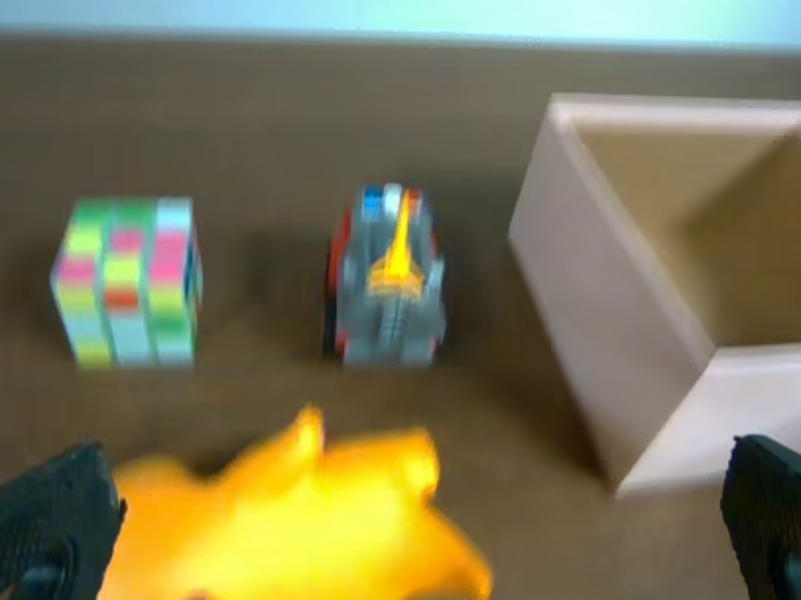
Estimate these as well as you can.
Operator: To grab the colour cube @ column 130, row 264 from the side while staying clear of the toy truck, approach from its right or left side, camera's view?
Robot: left
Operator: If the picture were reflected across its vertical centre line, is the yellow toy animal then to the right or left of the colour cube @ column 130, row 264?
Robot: left
